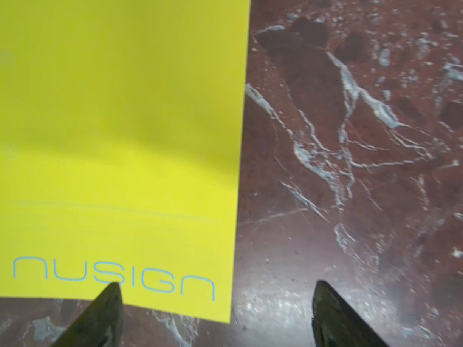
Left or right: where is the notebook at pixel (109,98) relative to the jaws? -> left
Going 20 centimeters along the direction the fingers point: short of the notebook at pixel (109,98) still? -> nope
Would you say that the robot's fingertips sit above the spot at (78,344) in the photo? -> yep
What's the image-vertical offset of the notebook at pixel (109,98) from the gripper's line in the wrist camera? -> up by 4.7 centimeters
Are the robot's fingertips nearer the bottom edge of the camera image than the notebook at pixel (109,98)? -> yep
